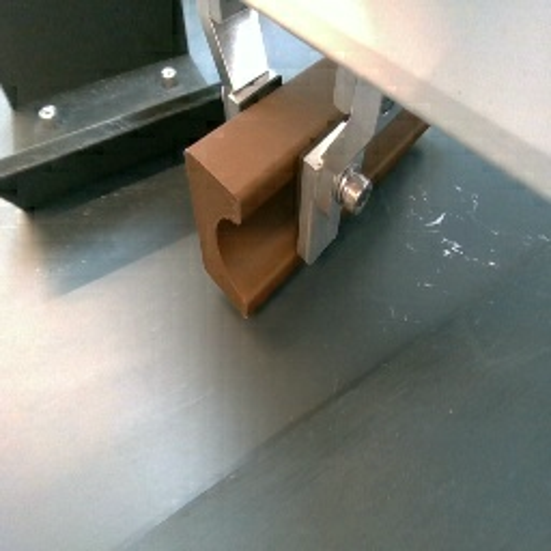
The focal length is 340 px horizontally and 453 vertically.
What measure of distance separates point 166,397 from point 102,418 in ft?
0.079

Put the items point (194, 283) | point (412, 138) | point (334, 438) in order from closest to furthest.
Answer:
point (334, 438)
point (194, 283)
point (412, 138)

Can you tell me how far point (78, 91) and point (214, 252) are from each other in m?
0.160

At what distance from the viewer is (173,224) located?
17.2cm

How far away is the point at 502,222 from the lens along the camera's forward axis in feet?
0.559

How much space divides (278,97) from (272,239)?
42 mm

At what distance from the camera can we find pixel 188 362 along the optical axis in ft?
0.444

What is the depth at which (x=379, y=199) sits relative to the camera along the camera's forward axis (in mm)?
179

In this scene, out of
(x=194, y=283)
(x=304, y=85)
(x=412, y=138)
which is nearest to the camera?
(x=304, y=85)

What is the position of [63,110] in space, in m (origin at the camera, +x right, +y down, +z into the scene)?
(-0.130, -0.078, 0.211)

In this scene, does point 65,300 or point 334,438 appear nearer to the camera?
point 334,438

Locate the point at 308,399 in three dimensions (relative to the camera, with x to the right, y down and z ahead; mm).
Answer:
(15, 35, 128)

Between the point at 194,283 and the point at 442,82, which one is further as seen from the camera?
the point at 194,283

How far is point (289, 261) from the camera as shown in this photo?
141 mm

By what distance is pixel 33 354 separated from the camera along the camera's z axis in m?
0.138

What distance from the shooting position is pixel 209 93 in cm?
16.4

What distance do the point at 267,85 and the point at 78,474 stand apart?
0.128 meters

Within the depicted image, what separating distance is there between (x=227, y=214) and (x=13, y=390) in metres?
0.101

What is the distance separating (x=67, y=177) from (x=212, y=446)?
0.416 ft

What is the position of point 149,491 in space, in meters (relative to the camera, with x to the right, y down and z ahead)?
(-0.040, 0.055, 0.113)

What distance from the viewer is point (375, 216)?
174mm

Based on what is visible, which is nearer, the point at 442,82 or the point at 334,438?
the point at 442,82

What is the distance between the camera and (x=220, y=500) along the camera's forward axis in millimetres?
98
